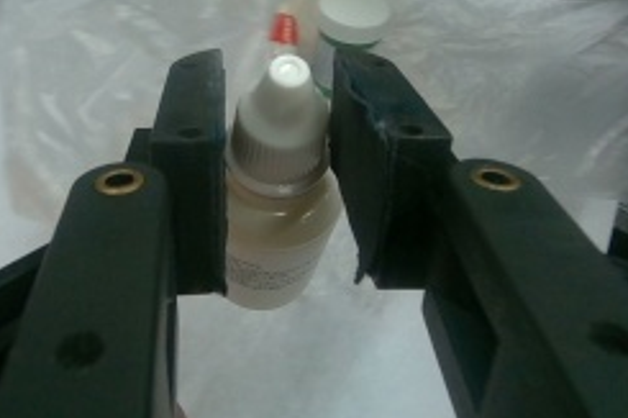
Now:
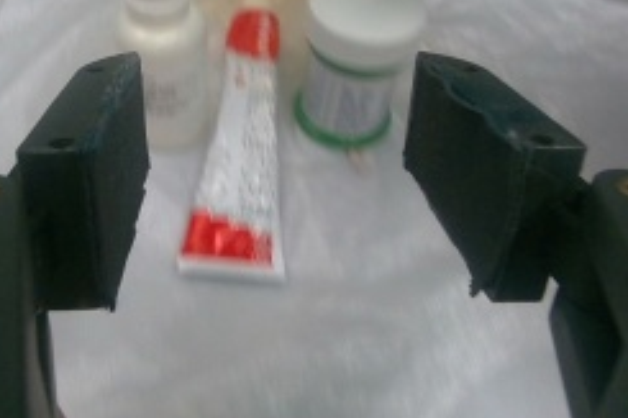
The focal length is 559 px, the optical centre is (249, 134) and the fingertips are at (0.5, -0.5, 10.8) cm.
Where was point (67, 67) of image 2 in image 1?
[163, 64]
